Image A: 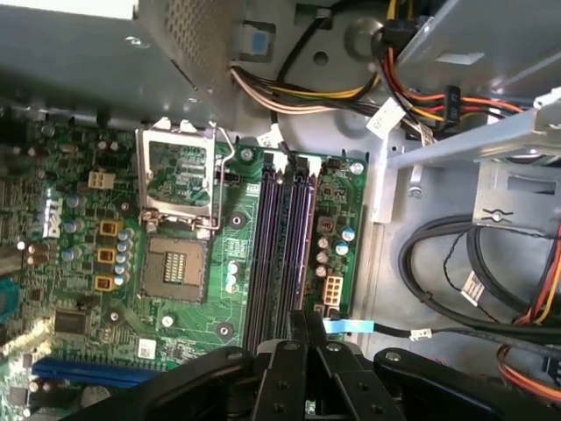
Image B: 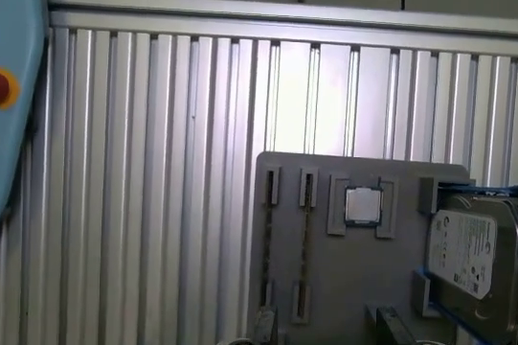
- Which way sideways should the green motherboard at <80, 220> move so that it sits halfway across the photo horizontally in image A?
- right
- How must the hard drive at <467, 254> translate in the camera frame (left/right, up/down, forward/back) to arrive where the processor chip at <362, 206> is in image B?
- left: 69 mm / up: 35 mm / forward: 70 mm
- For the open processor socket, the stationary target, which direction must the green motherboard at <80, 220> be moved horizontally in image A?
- right
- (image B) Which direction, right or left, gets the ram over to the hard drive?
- right
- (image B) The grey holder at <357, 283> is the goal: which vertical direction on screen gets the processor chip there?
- down
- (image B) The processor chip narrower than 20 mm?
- no
